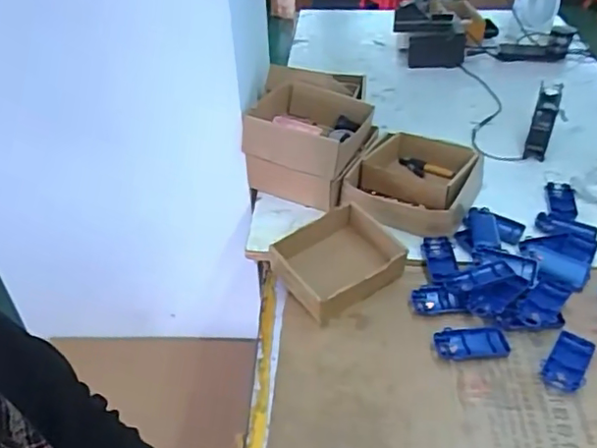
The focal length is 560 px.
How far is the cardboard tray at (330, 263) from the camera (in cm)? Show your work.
Opposite edges: (287, 290), (386, 230)
True size: about 17.3 cm
Apparent size = sqrt((386 - 287)^2 + (290 - 230)^2) = 116 px
Distance = focal length * true size / apparent size = 560 * 17.3 / 116 = 83.5 cm
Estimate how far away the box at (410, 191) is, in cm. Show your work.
Opposite edges: (353, 165), (472, 204)
True size: about 21.9 cm
Apparent size = sqrt((472 - 353)^2 + (204 - 165)^2) = 125 px
Distance = focal length * true size / apparent size = 560 * 21.9 / 125 = 98.1 cm
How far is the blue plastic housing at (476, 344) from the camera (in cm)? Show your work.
Opposite edges: (432, 345), (508, 343)
True size: about 10.0 cm
Apparent size = sqrt((508 - 432)^2 + (345 - 343)^2) = 76 px
Distance = focal length * true size / apparent size = 560 * 10.0 / 76 = 73.7 cm
